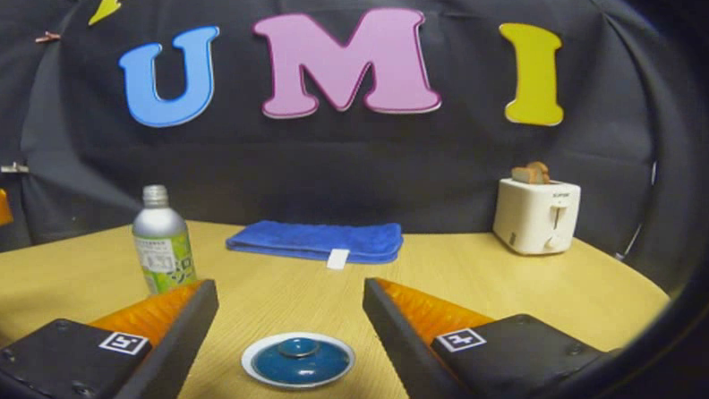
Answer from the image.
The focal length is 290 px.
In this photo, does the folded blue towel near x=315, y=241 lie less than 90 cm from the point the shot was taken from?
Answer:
Yes
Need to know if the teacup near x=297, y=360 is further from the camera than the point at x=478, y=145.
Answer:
No
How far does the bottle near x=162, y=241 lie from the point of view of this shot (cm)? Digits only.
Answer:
23
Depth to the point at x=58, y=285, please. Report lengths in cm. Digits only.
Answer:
24
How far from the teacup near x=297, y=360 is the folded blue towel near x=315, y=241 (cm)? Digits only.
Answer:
40
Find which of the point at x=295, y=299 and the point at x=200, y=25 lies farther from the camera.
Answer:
point at x=200, y=25
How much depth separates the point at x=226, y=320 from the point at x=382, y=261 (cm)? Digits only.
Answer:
22
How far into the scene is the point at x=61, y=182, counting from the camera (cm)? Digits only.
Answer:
52
